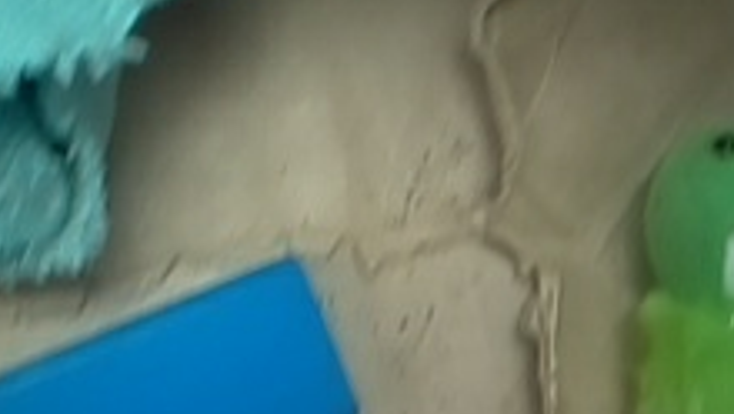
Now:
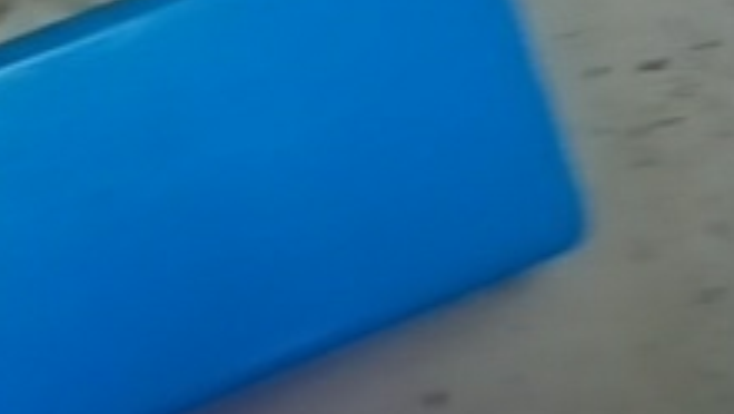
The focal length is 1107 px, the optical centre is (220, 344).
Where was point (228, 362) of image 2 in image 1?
out of view
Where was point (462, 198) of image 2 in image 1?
[299, 401]
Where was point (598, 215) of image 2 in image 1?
[375, 402]
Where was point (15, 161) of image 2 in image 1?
[99, 389]
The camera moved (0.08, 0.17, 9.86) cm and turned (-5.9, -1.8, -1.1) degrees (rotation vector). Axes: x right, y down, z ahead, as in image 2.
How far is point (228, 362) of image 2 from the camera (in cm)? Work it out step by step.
In image 1: out of view, so can't triangulate
Estimated depth ≈ 8.0 cm
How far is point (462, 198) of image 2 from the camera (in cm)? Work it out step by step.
In image 1: (299, 401)
Lens distortion: small
Without the rotation = (299, 401) rotated by (5.9, 1.8, 1.1) degrees = (334, 289)
Parallax in x = 334 - 462 = -128 px
Pixels from centre = 334 - 220 = 114 px
Depth = (focal length × move right - pixels from centre × move ahead) / parallax = (1107 × 0.08 - 114 × 9.86) / (-128) = (88.56 - 1124.04) / (-128) = -1035.48 / (-128) = 8.1 cm
